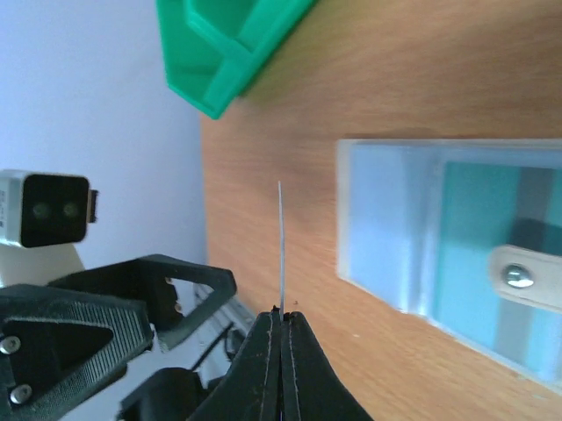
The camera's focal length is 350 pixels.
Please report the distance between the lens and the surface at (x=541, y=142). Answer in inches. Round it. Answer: 5 inches.
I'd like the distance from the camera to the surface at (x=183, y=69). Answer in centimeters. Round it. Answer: 39 centimeters.
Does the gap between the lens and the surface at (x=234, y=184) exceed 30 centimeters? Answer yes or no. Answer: Yes.
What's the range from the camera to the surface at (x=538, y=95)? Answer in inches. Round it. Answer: 5 inches.
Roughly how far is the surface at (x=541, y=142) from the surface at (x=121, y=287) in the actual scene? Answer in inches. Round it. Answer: 9 inches.
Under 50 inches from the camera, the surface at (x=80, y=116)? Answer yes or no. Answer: Yes.
